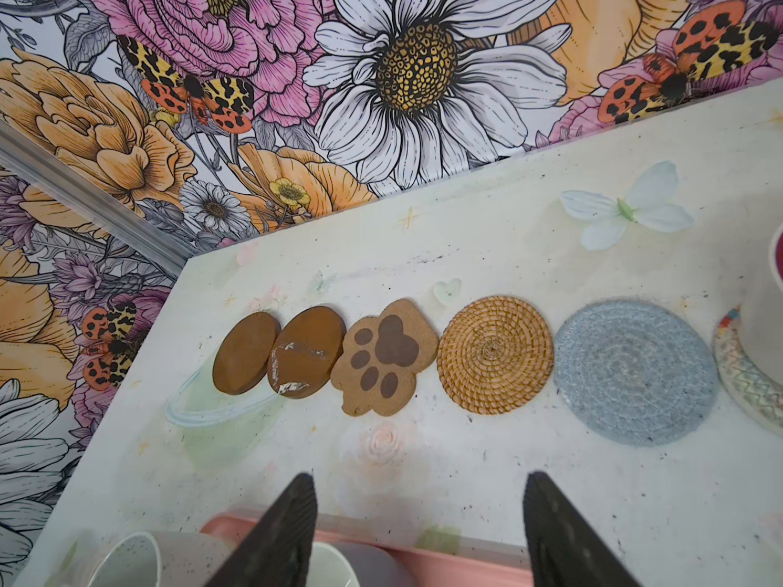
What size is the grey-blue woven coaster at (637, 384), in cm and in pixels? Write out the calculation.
Real size ~ 10.3 cm
Edge pixels: (632, 444), (639, 302)
Size in the image = sqrt((639 - 632)**2 + (444 - 302)**2) = 142 px
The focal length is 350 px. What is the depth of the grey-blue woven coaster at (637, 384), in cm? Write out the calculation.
Distance = focal length * real size / size in the image = 350 * 10.3 / 142 = 25.4 cm
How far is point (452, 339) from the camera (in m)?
0.345
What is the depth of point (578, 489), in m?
0.247
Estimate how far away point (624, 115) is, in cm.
41.4
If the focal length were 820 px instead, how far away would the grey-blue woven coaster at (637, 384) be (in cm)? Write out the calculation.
Distance = focal length * real size / size in the image = 820 * 10.3 / 142 = 59.5 cm
